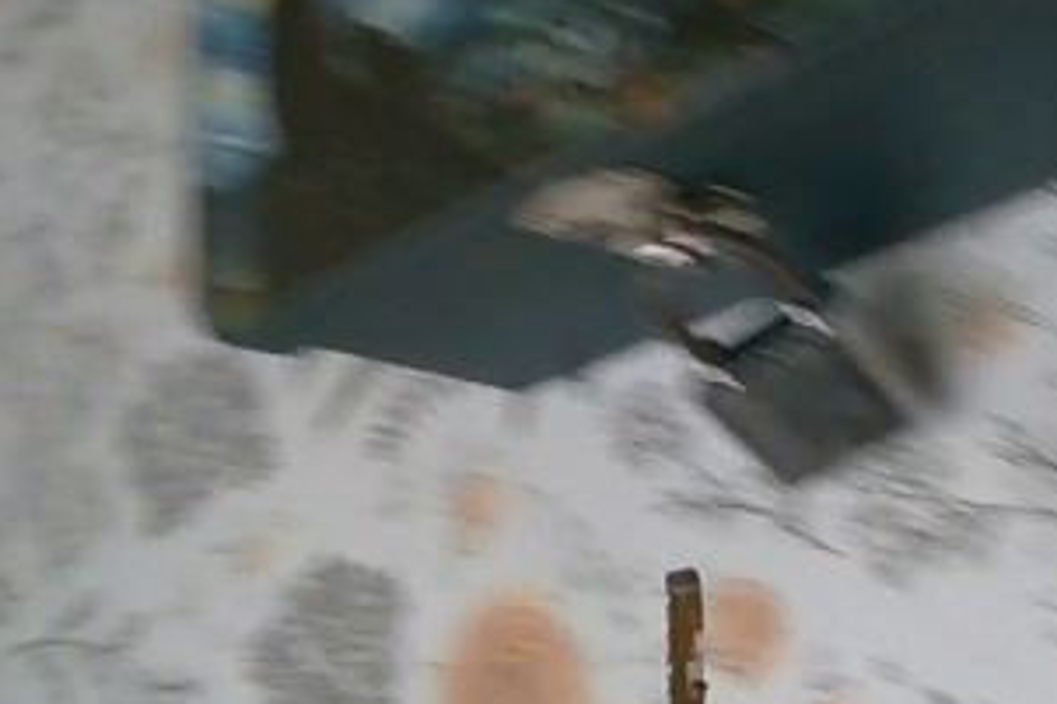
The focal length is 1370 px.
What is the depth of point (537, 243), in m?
0.210
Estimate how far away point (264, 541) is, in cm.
33.7
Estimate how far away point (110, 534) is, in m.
0.384
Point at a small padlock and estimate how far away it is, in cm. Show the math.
Position in the image: (806, 387)
Opposite edges: (656, 240), (862, 446)
Span in the image = √((862 − 656)² + (446 − 240)²) = 291 px
Actual span ≈ 4.8 cm
Distance from the camera = focal length × actual span / span in the image = 1370 × 4.8 / 291 = 22.6 cm
